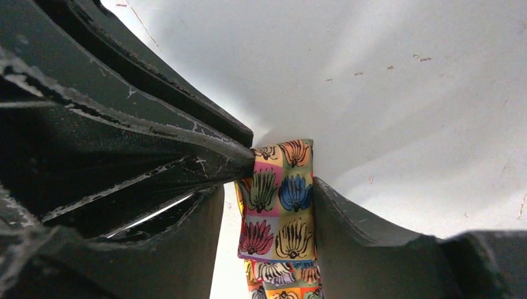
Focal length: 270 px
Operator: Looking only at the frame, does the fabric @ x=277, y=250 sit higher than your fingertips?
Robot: No.
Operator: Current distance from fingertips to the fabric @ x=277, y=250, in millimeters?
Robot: It measures 39 millimeters.
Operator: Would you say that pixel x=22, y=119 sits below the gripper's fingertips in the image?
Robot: No.
